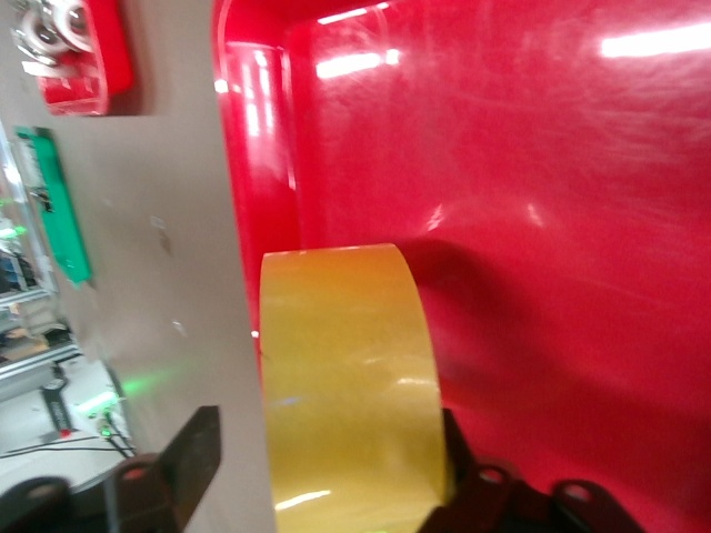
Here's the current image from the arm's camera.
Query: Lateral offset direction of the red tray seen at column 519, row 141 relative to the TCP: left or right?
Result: right
